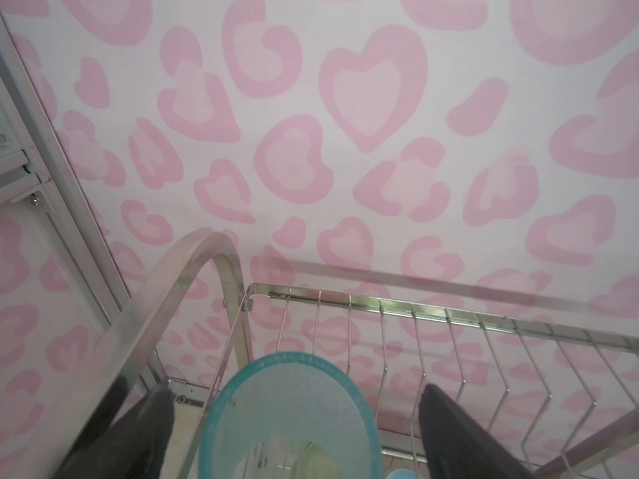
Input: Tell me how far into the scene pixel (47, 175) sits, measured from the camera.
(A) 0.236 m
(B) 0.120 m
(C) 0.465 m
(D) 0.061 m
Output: A
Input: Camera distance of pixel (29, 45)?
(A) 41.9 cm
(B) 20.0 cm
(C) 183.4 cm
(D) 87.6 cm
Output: B
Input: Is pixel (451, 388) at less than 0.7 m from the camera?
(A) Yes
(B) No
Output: A
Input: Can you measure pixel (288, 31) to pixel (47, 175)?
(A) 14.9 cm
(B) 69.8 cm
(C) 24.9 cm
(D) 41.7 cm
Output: C
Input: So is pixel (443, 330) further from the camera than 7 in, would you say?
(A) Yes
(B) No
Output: A
